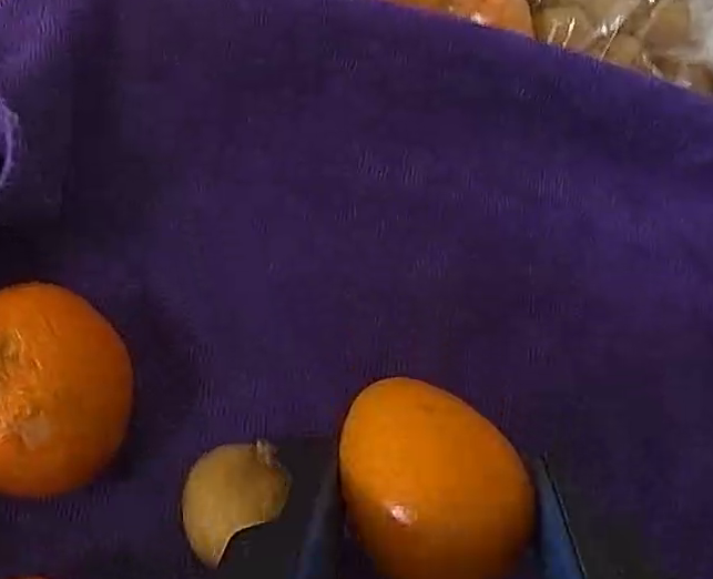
how far away is point 665,182 from the camera in this shot
Tell me briefly.
It's about 7.7 inches away.

how far away is point 225,260 from the camera in this shot
Tell me briefly.
It's about 6.3 inches away.

how far away is point 281,320 from the camera in this shot
Tell me briefly.
It's about 6.1 inches away.

